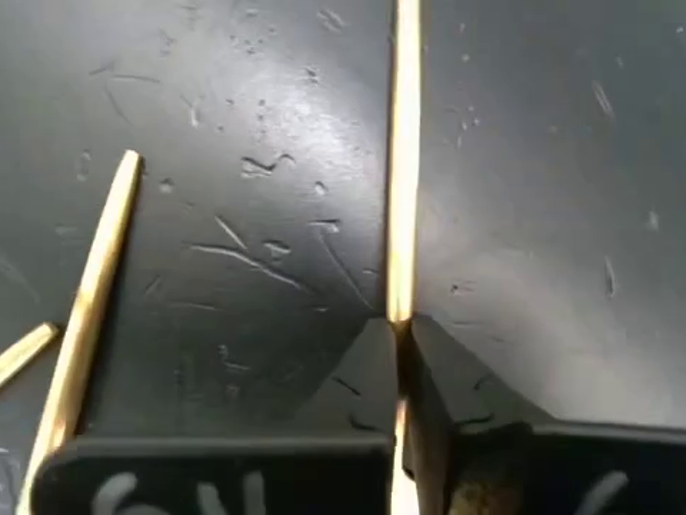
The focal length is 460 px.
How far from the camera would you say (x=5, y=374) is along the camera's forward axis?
0.345 feet

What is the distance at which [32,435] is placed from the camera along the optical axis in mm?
108

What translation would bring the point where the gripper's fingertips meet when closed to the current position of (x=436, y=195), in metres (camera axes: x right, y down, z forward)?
(0.012, -0.034, 0.005)

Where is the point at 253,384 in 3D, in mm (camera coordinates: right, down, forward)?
(-21, 30, 112)

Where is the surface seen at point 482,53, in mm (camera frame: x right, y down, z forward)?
(35, -50, 115)

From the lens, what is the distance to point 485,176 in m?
0.115

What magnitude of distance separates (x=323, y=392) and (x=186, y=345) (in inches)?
2.11

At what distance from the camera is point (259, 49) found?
0.364 ft

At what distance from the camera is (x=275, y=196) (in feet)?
0.366

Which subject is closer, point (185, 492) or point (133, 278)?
point (185, 492)

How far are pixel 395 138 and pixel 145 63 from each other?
0.202 ft

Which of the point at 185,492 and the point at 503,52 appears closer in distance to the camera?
the point at 185,492

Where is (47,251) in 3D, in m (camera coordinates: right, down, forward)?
(-0.069, -0.001, 0.108)

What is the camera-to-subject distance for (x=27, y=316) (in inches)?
4.25

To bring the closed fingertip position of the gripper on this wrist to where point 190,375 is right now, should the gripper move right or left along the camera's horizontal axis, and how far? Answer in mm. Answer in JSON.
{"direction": "left", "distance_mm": 47}

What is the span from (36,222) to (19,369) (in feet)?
0.112

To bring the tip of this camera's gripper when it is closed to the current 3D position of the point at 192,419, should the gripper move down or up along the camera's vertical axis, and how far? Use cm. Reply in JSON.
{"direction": "down", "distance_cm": 2.0}

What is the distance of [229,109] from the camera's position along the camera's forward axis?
0.110 meters

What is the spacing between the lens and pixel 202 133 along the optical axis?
0.361 feet

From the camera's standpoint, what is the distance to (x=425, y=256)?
4.50 inches

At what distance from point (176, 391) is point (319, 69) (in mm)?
84

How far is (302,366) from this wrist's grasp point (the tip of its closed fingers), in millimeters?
22

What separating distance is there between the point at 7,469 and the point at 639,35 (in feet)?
0.617

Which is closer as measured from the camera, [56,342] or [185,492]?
[185,492]

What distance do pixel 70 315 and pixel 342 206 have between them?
0.069m
